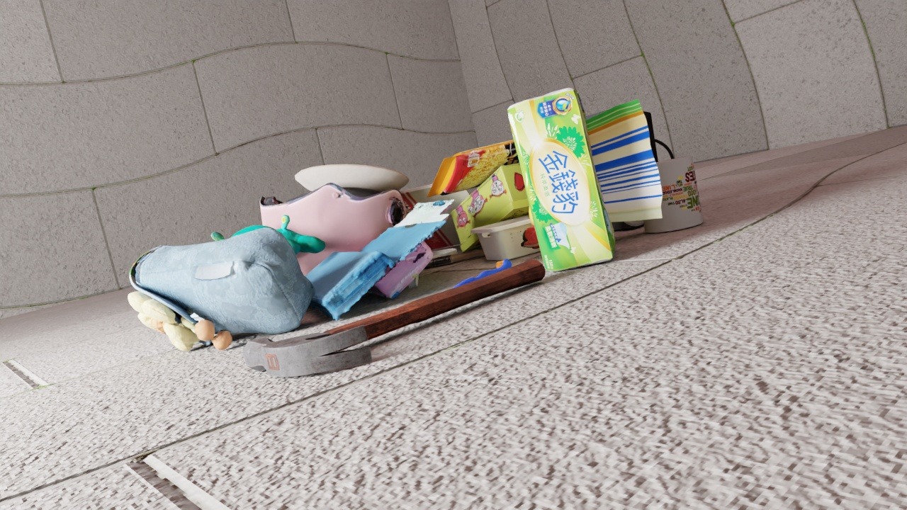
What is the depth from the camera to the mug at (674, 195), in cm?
87.5
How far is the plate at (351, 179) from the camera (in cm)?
108.9
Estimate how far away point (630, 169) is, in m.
0.992
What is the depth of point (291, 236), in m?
0.885
